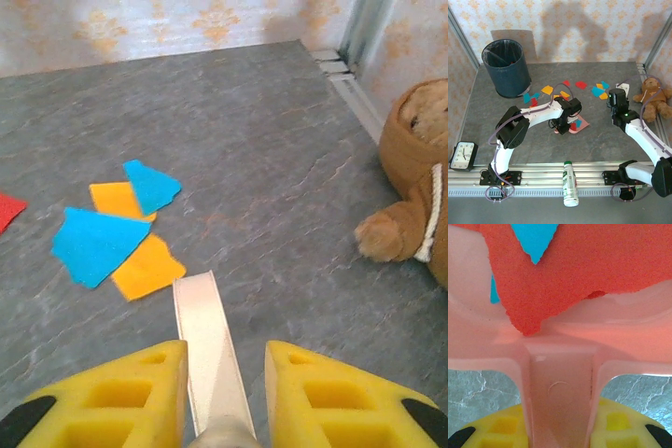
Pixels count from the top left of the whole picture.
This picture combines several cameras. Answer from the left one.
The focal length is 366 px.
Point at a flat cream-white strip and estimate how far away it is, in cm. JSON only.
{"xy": [204, 323], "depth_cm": 16.5}
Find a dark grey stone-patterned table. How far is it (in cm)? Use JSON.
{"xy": [252, 131], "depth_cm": 40.1}
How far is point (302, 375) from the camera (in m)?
0.072
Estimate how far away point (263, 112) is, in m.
0.420
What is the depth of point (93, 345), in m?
0.267
